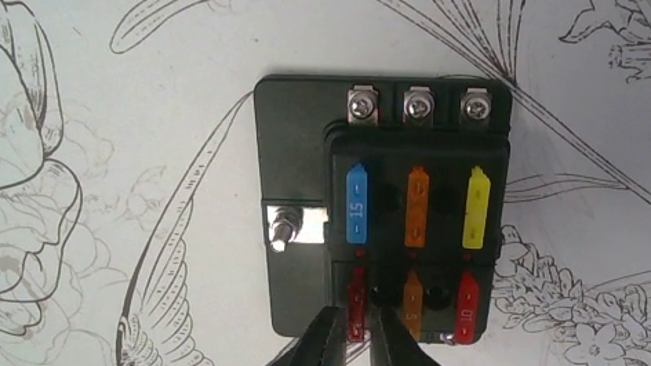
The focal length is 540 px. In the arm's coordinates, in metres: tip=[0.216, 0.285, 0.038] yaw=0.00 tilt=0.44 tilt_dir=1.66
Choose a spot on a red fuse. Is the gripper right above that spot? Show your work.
Red fuse: at (469, 292)
Spot straight below the gripper: (349, 289)
Gap right in the image ≈ 0.036 m
Gap up in the image ≈ 0.001 m
Image right, in the arm's axes = (cos(yaw), sin(yaw)) = (cos(0.00), sin(0.00)) = (1.000, 0.000)
Image up, in the arm's axes = (-sin(yaw), cos(yaw)) = (0.000, 1.000)
Move = gap right × image right + gap up × image up = 0.036 × (1.000, 0.000) + 0.001 × (0.000, 1.000) = (0.036, 0.001) m
Goal = tip + move = (0.216, 0.285) + (0.036, 0.001) = (0.252, 0.286) m
Length of the move = √(0.036² + 0.001²) = 0.036 m
Lined up (within 0.02 m)? 0.036 ≥ 0.02, so no
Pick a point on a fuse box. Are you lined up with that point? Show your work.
Fuse box: at (384, 171)
Spot straight below the gripper: (349, 289)
Gap right in the image ≈ 0.010 m
Gap up in the image ≈ 0.037 m
Image right, in the arm's axes = (cos(yaw), sin(yaw)) = (cos(0.00), sin(0.00)) = (1.000, 0.000)
Image up, in the arm's axes = (-sin(yaw), cos(yaw)) = (0.000, 1.000)
Move = gap right × image right + gap up × image up = 0.010 × (1.000, 0.000) + 0.037 × (0.000, 1.000) = (0.010, 0.037) m
Goal = tip + move = (0.216, 0.285) + (0.010, 0.037) = (0.226, 0.322) m
Length of the move = √(0.010² + 0.037²) = 0.038 m
Lined up (within 0.02 m)? 0.038 ≥ 0.02, so no
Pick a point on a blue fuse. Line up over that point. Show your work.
Blue fuse: at (356, 178)
Spot straight below the gripper: (349, 289)
Gap right in the image ≈ 0.003 m
Gap up in the image ≈ 0.036 m
Image right, in the arm's axes = (cos(yaw), sin(yaw)) = (cos(0.00), sin(0.00)) = (1.000, 0.000)
Image up, in the arm's axes = (-sin(yaw), cos(yaw)) = (0.000, 1.000)
Move = gap right × image right + gap up × image up = 0.003 × (1.000, 0.000) + 0.036 × (0.000, 1.000) = (0.003, 0.036) m
Goal = tip + move = (0.216, 0.285) + (0.003, 0.036) = (0.219, 0.321) m
Length of the move = √(0.003² + 0.036²) = 0.036 m
Already lined up (within 0.02 m)? 0.036 ≥ 0.02, so no
